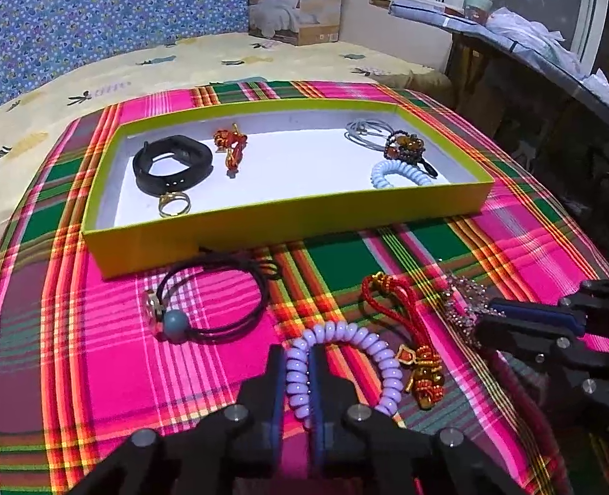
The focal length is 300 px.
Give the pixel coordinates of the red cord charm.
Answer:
[420, 332]

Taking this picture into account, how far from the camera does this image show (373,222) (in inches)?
7.16

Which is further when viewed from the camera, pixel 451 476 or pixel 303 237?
pixel 303 237

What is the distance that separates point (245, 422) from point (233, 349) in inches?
2.17

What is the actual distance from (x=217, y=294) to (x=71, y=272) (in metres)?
0.10

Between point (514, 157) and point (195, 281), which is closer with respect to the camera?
point (195, 281)

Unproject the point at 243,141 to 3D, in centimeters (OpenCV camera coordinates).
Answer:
(-5.1, -9.1, 24.1)

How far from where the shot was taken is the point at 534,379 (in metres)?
0.12

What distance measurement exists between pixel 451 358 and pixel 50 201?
0.30 m

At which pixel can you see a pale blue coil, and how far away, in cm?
(397, 175), 23.9 cm

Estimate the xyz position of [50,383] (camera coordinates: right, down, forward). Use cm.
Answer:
(-12.0, 6.1, 9.3)

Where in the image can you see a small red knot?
[231, 146]

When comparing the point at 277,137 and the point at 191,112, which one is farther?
the point at 277,137

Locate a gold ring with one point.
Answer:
(173, 205)

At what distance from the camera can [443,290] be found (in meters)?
0.16

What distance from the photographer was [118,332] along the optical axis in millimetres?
119

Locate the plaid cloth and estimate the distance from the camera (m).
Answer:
(79, 380), 0.098 m

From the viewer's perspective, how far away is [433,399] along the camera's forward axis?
11.0cm

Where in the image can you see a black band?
[172,168]

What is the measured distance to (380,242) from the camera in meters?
0.18

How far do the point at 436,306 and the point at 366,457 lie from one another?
0.364ft

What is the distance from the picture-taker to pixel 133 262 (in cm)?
13.7

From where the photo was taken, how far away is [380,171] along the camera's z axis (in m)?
0.22
